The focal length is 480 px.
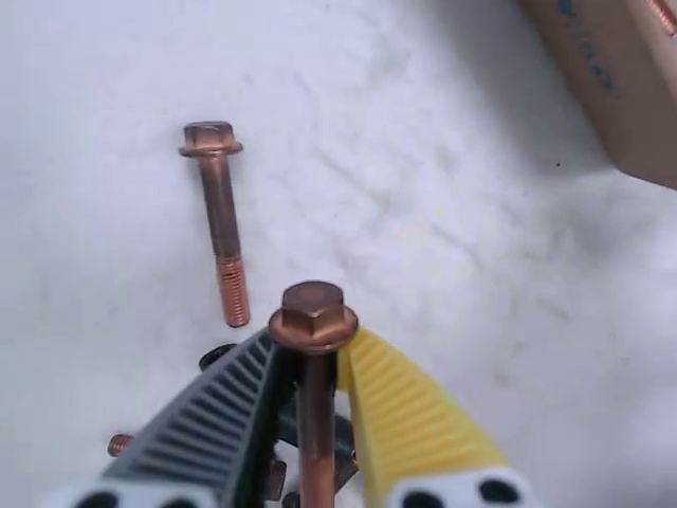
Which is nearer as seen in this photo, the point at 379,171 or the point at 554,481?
the point at 379,171

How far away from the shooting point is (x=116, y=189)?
0.19m

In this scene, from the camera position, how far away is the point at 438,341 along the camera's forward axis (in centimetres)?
19.6

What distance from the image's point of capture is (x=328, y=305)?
4.51 inches

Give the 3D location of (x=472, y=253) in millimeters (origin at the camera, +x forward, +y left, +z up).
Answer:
(184, -51, 1)

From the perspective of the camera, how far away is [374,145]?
0.17 meters

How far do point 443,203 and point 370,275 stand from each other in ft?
0.13

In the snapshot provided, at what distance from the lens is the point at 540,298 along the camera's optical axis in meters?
0.19

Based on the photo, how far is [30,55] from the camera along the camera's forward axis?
0.585ft

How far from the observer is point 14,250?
201 millimetres

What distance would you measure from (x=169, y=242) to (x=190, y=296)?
2.4 centimetres

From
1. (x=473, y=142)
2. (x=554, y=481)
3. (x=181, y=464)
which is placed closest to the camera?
(x=181, y=464)

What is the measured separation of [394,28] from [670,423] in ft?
0.64

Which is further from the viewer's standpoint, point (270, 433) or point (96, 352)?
point (96, 352)

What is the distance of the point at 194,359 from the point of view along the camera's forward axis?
209 millimetres

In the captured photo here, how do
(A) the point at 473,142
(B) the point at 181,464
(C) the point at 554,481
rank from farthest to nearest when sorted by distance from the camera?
(C) the point at 554,481, (A) the point at 473,142, (B) the point at 181,464

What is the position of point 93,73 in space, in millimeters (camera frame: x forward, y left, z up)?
(178, 92, 68)

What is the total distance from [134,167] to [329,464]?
5.17 inches

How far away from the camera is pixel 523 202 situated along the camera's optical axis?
17.8cm

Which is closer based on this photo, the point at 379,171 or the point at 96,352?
the point at 379,171

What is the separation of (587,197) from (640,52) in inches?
2.62

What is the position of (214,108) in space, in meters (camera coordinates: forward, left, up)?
(0.177, 0.047, 0.055)

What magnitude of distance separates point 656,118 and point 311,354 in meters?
0.11
